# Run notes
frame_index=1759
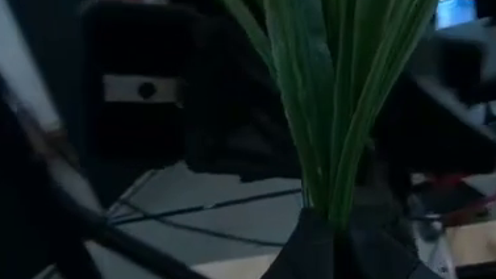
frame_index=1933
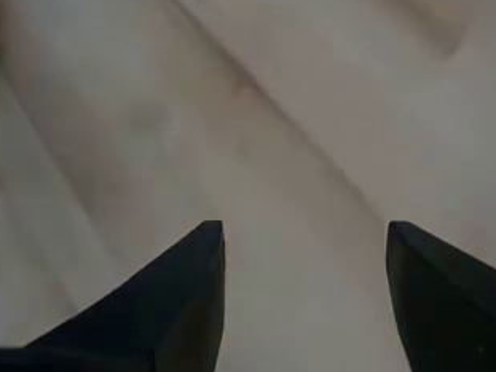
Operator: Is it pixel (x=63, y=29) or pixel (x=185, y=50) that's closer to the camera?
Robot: Pixel (x=185, y=50)
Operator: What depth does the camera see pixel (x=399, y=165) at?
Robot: 23.6cm
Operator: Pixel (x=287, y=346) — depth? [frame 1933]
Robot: 26.1cm
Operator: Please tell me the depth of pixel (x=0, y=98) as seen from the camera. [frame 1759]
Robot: 47.3cm
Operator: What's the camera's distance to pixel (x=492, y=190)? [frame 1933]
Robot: 21.6cm
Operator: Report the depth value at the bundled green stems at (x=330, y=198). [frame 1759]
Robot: 10.6cm
